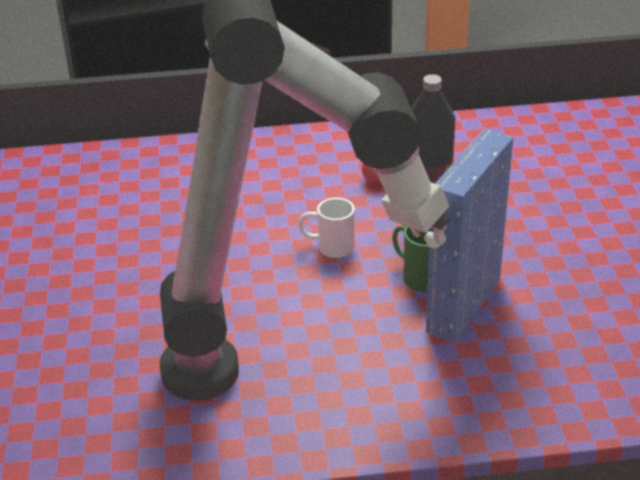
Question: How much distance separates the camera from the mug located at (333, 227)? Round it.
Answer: 206 cm.

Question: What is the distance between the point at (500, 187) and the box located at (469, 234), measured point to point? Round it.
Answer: 12 cm.

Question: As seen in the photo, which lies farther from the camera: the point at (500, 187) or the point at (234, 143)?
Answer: The point at (500, 187).

